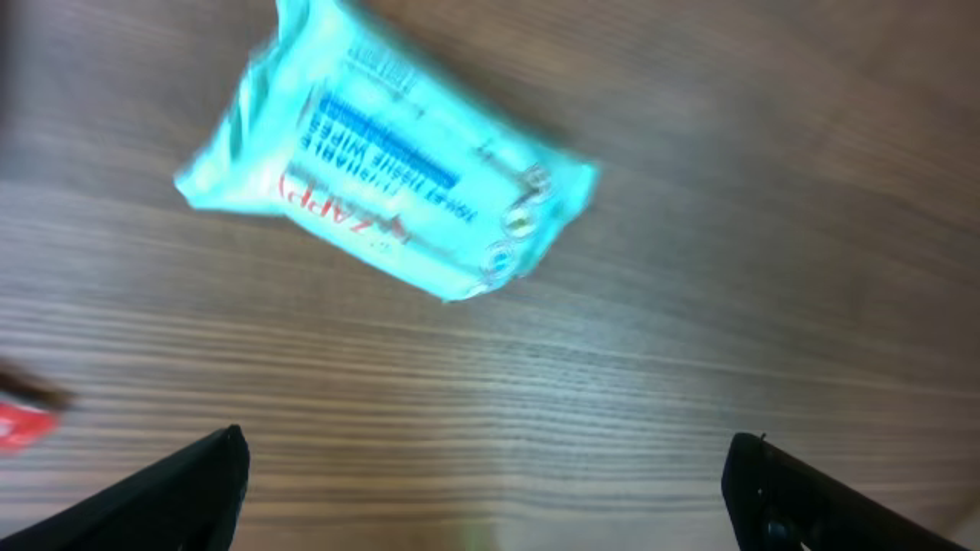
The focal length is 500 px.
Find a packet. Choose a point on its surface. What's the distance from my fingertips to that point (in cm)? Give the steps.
Where the fingertips would meet: at (484, 456), depth ~ 9.5 cm
Packet: at (356, 147), depth ~ 14.5 cm
Ahead = object depth - fingertip depth = 14.5 - 9.5 = 5.0 cm
Right of the fingertips ~ -3.8 cm
Down from the fingertips ~ -7.2 cm
Total distance = sqrt(ahead**2 + right**2 + down**2) = sqrt(5.0**2 + (-3.8)**2 + (-7.2)**2) = 9.6 cm
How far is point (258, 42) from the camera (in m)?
0.159
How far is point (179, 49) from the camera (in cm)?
15.4
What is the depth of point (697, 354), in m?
0.289
